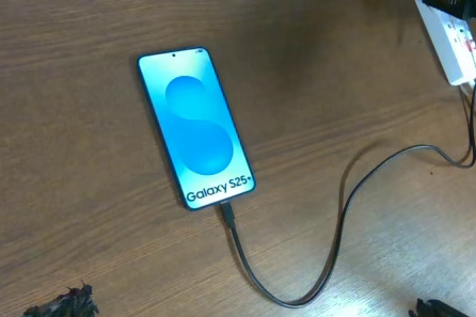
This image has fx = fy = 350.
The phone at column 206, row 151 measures 3 in across.
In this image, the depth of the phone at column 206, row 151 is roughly 14 in.
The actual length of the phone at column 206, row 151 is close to 6 in.
